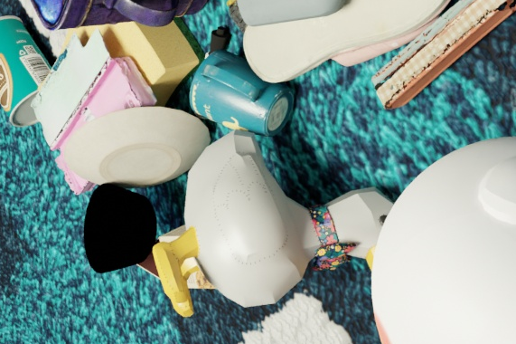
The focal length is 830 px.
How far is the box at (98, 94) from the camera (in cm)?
111.3
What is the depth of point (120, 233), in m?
1.054
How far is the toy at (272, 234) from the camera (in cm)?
90.6
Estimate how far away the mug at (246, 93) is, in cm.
97.1
